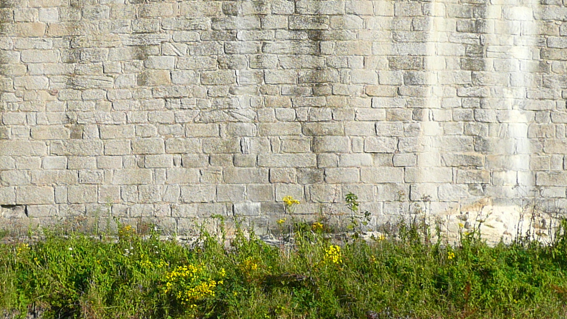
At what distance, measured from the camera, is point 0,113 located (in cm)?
905

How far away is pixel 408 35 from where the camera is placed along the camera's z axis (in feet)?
31.1

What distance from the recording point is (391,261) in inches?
344

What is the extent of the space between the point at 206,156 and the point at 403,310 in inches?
105

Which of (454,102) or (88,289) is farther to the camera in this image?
(454,102)

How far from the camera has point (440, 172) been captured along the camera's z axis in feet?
31.2

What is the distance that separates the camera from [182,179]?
9.17m

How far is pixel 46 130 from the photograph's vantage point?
9085 mm

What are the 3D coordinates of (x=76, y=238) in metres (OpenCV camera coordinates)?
(-2.21, 0.84, 8.75)

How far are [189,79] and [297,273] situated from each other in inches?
97.1

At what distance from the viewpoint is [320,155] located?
9.29 m

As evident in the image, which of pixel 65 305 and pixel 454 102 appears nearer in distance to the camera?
pixel 65 305

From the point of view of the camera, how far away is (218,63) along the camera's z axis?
9231 millimetres

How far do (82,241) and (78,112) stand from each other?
1484 mm

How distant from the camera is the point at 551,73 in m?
9.84

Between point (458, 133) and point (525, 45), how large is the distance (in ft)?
4.32

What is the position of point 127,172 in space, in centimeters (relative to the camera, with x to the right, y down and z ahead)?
(-174, 14, 914)

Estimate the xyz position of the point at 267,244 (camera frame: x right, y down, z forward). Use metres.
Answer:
(-0.19, 0.91, 9.05)

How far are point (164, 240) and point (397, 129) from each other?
2869 millimetres

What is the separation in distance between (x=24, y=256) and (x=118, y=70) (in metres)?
2.29
